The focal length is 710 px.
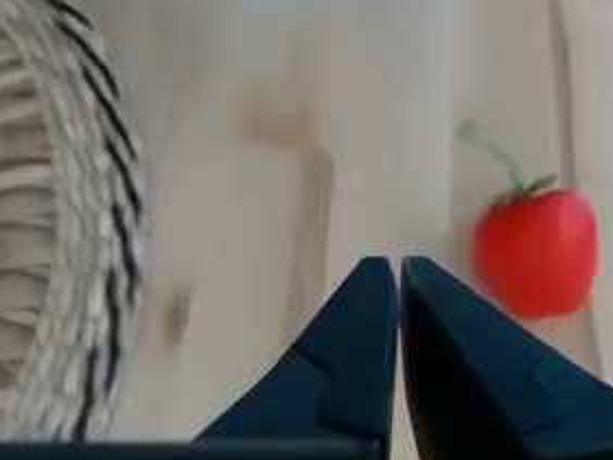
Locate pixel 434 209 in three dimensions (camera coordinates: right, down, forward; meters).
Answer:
(0.050, -0.008, 0.279)

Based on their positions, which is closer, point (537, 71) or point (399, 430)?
point (399, 430)

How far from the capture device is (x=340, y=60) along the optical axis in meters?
0.304

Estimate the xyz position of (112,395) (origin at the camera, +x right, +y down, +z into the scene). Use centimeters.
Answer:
(-6.2, 5.2, 23.7)

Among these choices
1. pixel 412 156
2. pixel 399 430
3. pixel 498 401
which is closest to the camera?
pixel 498 401

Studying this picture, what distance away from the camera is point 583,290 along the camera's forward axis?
0.820 ft

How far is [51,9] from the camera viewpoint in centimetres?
29.5

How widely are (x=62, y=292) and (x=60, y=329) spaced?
0.013 m

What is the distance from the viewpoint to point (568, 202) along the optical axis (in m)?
0.244

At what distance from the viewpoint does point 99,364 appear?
0.787ft

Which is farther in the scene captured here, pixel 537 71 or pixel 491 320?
pixel 537 71

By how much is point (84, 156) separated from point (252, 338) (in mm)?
92

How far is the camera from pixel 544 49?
317mm

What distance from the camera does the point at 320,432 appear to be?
0.061 meters

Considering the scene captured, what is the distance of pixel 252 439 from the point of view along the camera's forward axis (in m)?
0.060

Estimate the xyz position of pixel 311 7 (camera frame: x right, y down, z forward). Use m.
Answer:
(0.003, -0.099, 0.314)

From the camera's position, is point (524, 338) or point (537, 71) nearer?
point (524, 338)

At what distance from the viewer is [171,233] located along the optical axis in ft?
0.855

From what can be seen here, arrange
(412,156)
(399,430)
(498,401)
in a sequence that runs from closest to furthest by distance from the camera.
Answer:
(498,401)
(399,430)
(412,156)

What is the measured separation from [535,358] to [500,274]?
185mm

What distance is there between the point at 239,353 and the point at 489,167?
0.409 ft

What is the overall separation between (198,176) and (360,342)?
0.662ft

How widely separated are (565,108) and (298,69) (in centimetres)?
11.7
